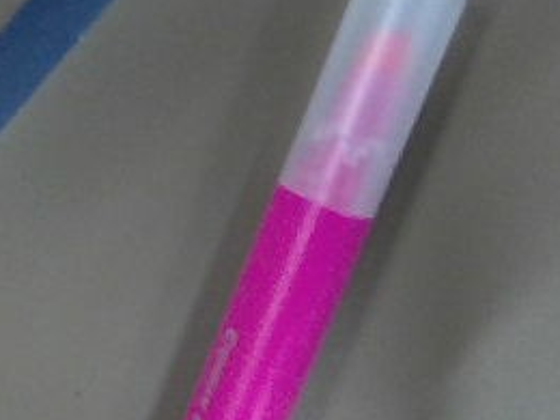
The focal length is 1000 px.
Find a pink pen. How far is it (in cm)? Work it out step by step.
Position in the image: (257, 406)
Edges: (218, 336), (309, 374)
Size in pixels = sqrt((309 - 218)^2 + (374 - 336)^2) = 99 px
Physical size: about 1.5 cm
Depth = focal length * physical size / size in pixels = 1000 * 1.5 / 99 = 15.2 cm
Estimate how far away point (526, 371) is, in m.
0.160
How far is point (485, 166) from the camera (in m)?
0.155
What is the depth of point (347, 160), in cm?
14.6
